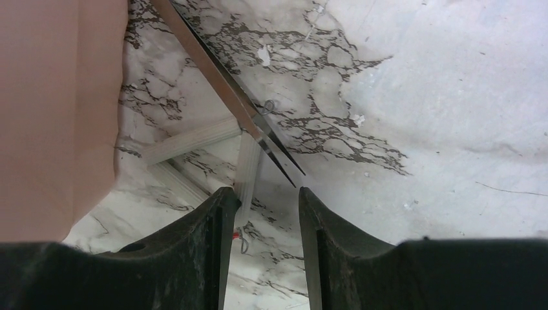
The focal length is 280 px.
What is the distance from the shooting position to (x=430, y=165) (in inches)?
5.46

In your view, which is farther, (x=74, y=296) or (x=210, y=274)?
(x=210, y=274)

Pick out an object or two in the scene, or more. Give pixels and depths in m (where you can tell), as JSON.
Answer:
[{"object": "tub wall", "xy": [58, 110], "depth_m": 0.104}, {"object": "clear rod", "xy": [249, 168]}]

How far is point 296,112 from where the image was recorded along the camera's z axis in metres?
0.142

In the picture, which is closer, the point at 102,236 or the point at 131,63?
the point at 131,63

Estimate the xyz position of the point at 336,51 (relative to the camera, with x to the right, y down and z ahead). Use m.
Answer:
(0.028, -0.049, 0.129)

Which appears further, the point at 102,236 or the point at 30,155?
the point at 102,236

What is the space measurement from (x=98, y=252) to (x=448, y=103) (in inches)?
9.35

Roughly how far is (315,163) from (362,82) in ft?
0.151

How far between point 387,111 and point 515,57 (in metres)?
0.055

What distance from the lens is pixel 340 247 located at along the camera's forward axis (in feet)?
0.226

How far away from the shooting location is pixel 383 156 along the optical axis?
5.56 inches

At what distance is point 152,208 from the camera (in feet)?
0.582

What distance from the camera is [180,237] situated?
0.080 m

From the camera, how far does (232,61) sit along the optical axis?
139 mm

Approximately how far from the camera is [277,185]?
0.157 meters

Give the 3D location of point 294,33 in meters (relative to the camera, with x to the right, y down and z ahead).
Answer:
(0.009, -0.057, 0.130)

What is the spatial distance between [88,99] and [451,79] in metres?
0.160
